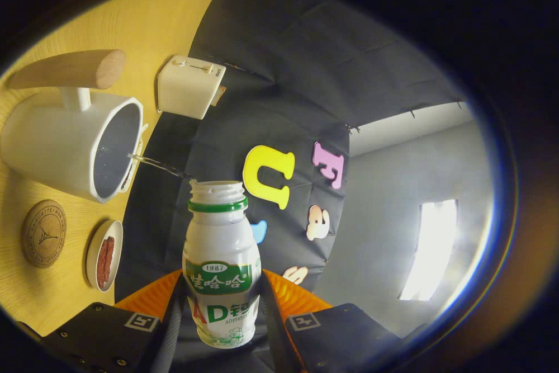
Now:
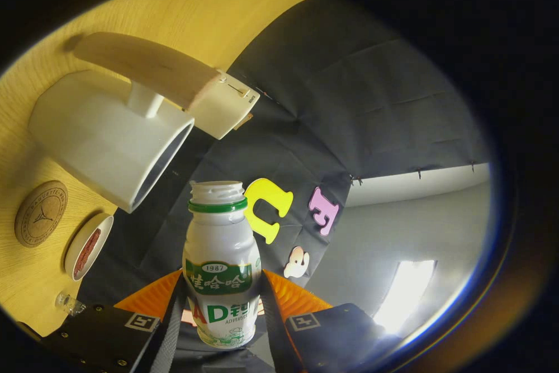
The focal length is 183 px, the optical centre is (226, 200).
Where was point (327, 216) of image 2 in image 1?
[334, 169]
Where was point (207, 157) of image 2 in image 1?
[197, 140]
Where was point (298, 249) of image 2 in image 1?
[315, 208]
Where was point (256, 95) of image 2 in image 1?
[221, 68]
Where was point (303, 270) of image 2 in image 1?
[326, 229]
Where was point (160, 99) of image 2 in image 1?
[85, 91]
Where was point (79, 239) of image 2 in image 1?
[93, 250]
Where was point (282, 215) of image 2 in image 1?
[288, 177]
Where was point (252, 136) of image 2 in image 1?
[235, 108]
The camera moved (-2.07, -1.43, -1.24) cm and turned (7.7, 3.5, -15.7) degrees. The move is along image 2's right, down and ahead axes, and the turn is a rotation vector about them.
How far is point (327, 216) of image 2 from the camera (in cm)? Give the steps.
Match in image 1: (334, 169)
Lens distortion: too large to triangulate
Estimated depth ≈ 126.9 cm
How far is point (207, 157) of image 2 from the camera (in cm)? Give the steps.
Match in image 1: (197, 140)
Lens distortion: too large to triangulate
Estimated depth ≈ 85.4 cm
